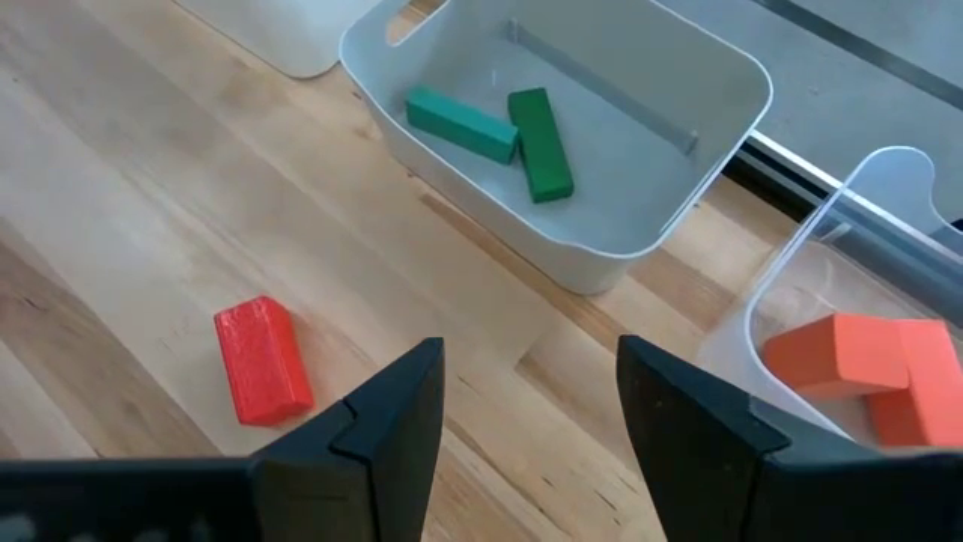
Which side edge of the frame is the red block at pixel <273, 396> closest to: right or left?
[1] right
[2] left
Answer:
[2] left
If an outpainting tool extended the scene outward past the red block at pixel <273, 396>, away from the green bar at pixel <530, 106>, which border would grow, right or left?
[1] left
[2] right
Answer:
[1] left
